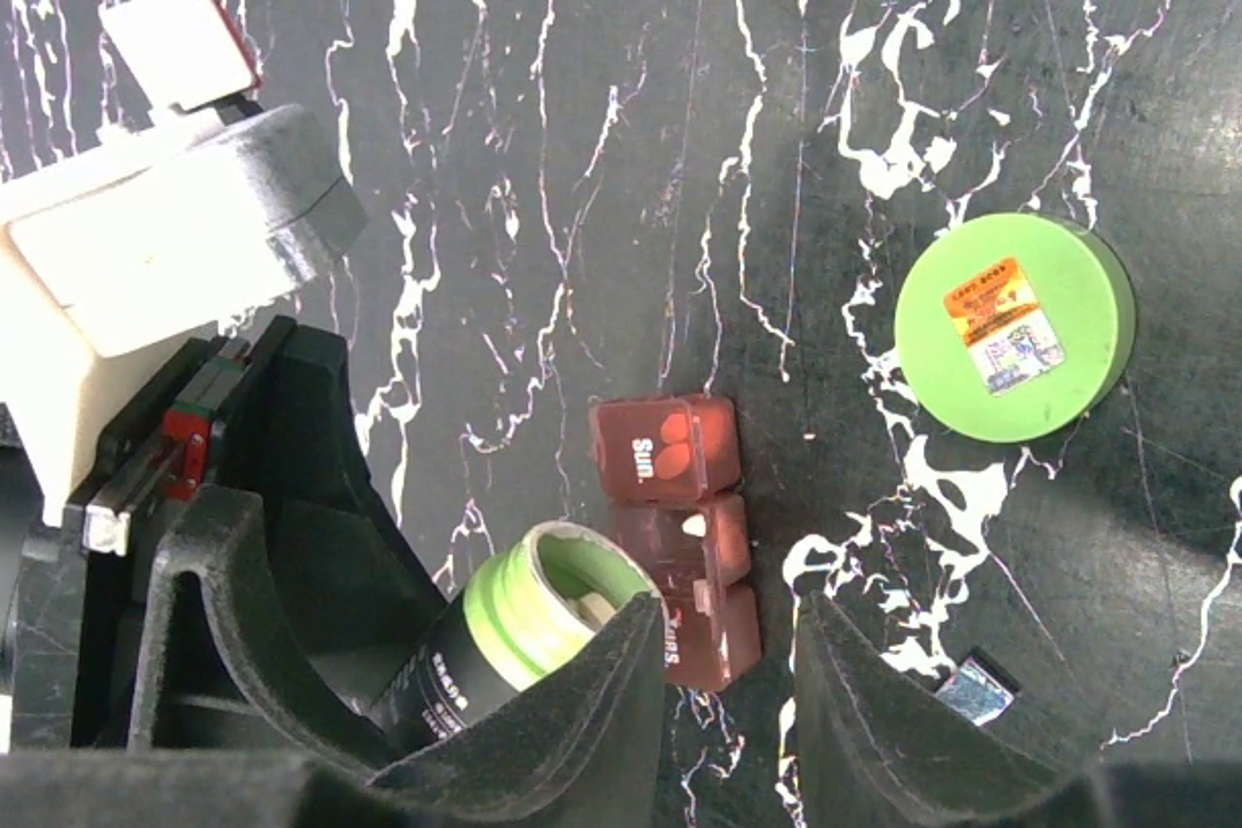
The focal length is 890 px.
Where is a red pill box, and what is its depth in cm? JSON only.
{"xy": [667, 453], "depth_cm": 24.8}
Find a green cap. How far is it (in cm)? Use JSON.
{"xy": [1014, 300], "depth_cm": 18.8}
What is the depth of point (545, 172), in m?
0.278
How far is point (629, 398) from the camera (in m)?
0.255
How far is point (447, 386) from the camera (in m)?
0.331
